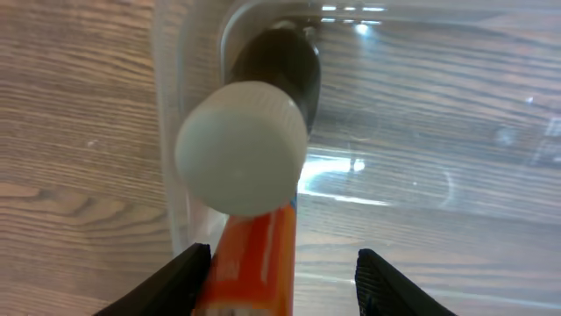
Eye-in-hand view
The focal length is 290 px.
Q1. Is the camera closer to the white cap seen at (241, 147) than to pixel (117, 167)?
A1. Yes.

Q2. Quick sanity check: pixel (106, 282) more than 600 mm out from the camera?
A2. No.

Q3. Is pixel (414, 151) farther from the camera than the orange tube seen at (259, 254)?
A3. Yes.

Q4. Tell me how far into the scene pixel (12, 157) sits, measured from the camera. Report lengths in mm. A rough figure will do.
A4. 209 mm.

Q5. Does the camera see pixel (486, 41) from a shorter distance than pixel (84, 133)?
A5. Yes.

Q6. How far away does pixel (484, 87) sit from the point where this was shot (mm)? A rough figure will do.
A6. 158 mm.

